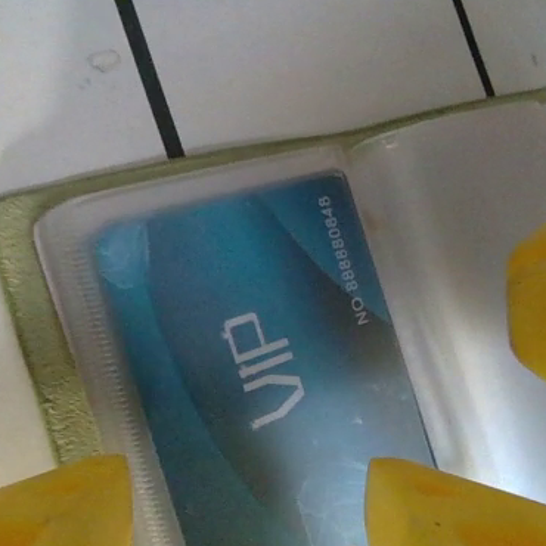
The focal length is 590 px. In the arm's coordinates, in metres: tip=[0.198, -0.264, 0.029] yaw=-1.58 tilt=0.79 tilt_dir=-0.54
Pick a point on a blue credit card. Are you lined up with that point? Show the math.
Blue credit card: pixel (256, 388)
Spot straight below the gripper: (223, 479)
Offset right in the image ≈ 0.006 m
Offset up in the image ≈ 0.015 m
Image right, in the arm's axes = (cos(yaw), sin(yaw)) = (cos(-1.58), sin(-1.58)) = (-0.009, -1.000)
Image up, in the arm's axes = (-sin(yaw), cos(yaw)) = (1.000, -0.009)
Move = offset right * image right + offset up * image up = 0.006 * (-0.009, -1.000) + 0.015 * (1.000, -0.009) = (0.015, -0.006) m
Goal = tip + move = (0.198, -0.264) + (0.015, -0.006) = (0.213, -0.270) m
Distance to move = sqrt(0.015^2 + (-0.006)^2) = 0.016 m
Lined up (within 0.02 m)? 0.016 < 0.02, so yes
